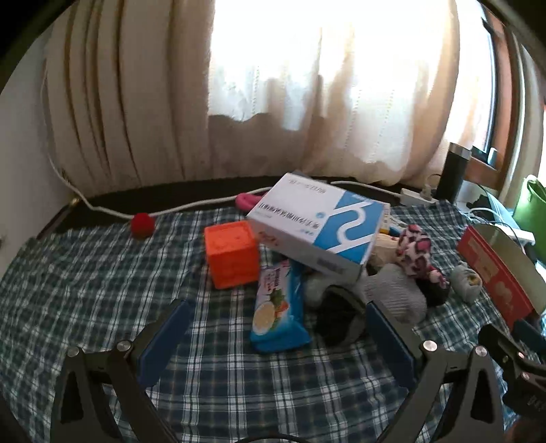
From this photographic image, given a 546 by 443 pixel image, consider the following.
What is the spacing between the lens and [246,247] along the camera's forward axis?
7.85 inches

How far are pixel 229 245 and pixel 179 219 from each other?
0.172 meters

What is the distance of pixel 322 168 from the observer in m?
0.483

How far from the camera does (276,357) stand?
0.529 ft

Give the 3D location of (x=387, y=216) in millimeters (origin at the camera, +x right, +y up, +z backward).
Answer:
(167, 35, -282)

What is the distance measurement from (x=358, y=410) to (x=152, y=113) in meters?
0.558

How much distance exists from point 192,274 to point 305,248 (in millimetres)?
140

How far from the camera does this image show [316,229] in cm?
16.9

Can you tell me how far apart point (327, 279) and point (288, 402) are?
0.382ft

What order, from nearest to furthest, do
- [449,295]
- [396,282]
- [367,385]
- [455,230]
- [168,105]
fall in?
[367,385] < [396,282] < [449,295] < [168,105] < [455,230]

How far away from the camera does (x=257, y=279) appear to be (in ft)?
0.712

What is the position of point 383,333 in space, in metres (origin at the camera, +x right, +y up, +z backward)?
(0.049, -0.042, -0.079)

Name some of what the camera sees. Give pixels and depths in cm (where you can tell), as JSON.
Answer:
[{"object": "white-and-blue box", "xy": [317, 225], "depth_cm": 17.1}, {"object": "blue snack packet", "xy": [276, 317], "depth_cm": 16.3}, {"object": "orange cube", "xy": [231, 254], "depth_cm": 19.6}, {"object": "white cable", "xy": [102, 209]}, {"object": "pink spotted plush", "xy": [416, 247], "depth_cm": 17.4}, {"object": "red ball", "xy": [142, 225], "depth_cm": 26.8}]

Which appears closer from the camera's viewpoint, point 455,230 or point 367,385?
point 367,385

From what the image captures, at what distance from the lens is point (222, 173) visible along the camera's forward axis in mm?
473

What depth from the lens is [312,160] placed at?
18.75 inches

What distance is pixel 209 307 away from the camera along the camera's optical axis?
0.198 m

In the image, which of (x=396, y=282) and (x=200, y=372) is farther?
(x=396, y=282)
